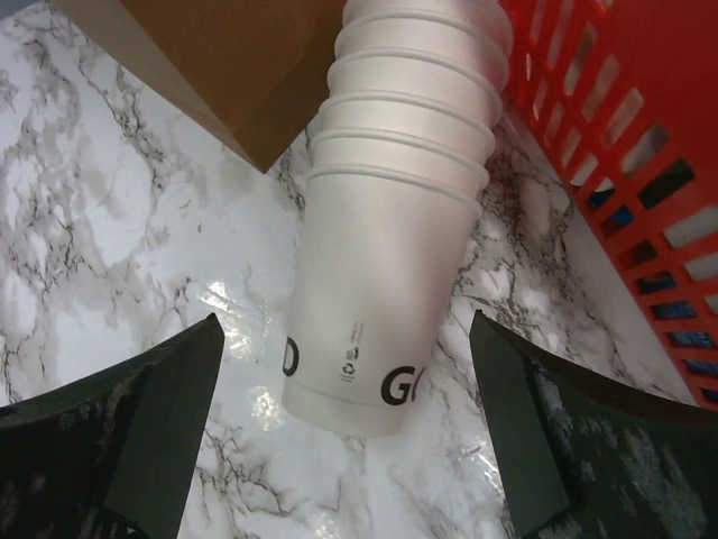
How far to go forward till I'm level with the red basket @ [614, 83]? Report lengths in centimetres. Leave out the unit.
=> 7.1
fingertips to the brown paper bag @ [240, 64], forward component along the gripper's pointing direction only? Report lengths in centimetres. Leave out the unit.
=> 11.8
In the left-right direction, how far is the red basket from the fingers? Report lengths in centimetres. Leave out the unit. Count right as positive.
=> 9.8
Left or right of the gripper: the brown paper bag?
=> left
